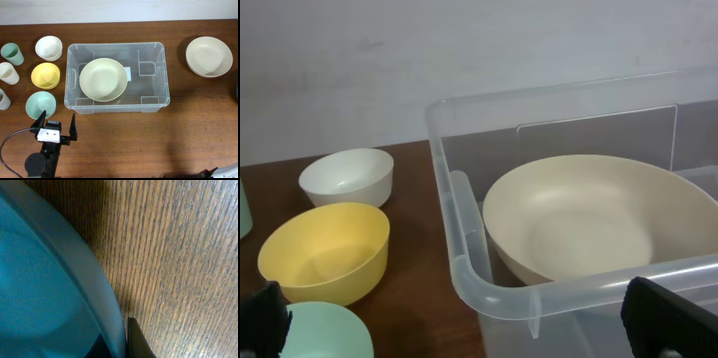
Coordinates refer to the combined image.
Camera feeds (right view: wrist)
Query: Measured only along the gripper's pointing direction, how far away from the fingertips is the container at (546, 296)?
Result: 4.7 cm.
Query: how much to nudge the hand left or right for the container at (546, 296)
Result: Right 4.0 cm.
